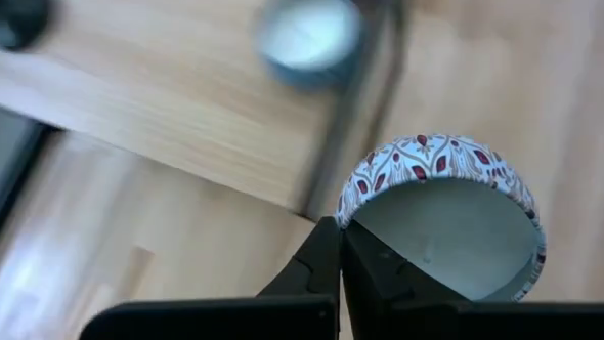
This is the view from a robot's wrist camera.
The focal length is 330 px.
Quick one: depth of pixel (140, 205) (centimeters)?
Around 42 centimeters.
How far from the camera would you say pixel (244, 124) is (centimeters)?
Around 27 centimeters.
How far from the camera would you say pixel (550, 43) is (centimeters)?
Around 41 centimeters.
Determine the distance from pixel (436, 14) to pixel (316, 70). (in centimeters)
Around 28 centimeters.
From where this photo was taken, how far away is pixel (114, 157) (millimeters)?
Around 442 millimeters.
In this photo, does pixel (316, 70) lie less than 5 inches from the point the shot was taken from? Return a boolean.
False
